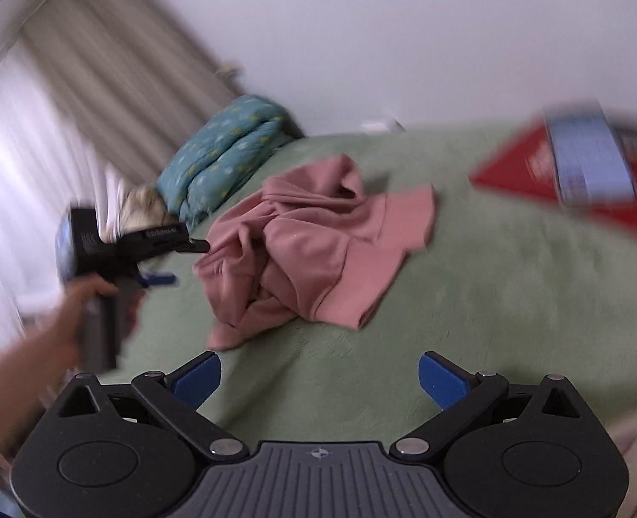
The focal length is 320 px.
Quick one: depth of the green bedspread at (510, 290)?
That's 21.0 cm.
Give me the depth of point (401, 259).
31.1 cm or so.
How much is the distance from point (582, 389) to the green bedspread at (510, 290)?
Close to 10.1 cm.
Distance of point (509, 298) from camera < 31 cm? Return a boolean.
True
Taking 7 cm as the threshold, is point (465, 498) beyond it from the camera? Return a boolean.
False
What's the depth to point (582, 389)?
Roughly 12.4 cm from the viewpoint.
